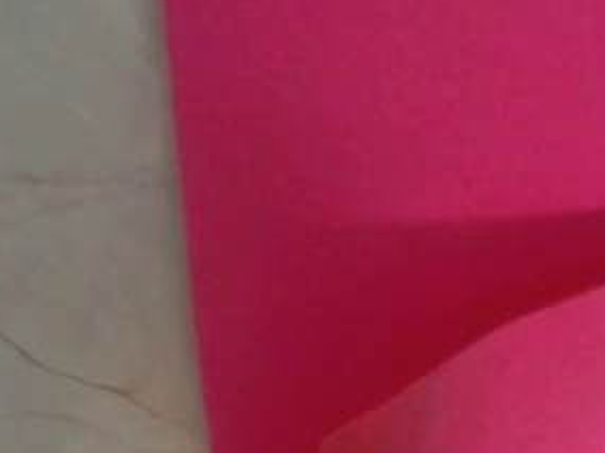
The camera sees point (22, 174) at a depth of 4 inches.
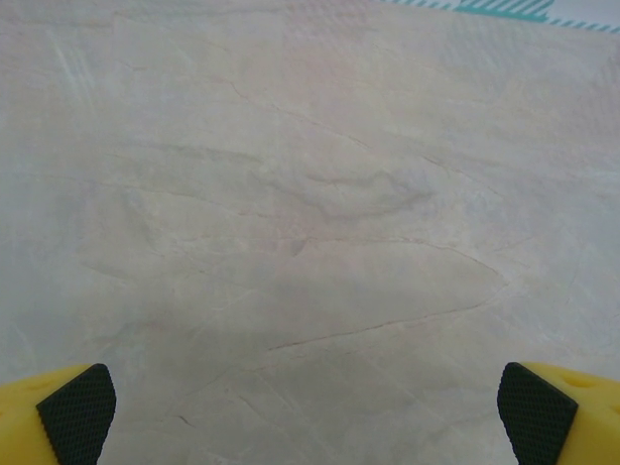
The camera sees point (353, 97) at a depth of 11 inches.
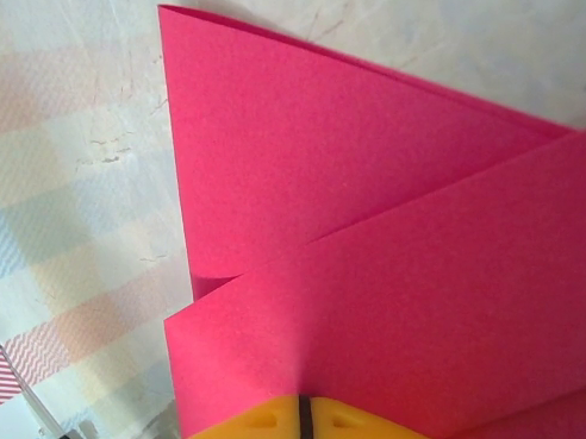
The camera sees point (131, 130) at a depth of 4 inches.
